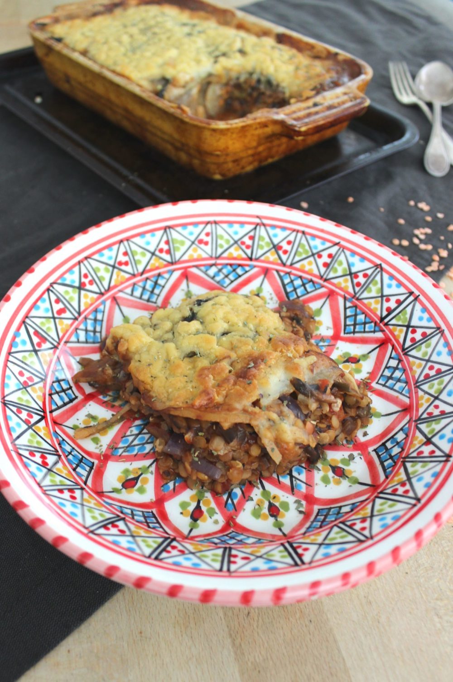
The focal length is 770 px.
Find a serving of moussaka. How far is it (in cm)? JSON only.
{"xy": [229, 389], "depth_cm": 42.4}
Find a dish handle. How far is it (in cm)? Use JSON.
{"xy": [321, 112], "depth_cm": 60.0}
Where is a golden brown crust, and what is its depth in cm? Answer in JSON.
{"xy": [221, 364], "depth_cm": 43.4}
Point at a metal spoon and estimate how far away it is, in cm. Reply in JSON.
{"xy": [440, 97], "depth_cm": 78.5}
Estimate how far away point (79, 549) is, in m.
0.370
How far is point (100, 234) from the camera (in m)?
0.512
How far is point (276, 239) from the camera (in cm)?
53.1
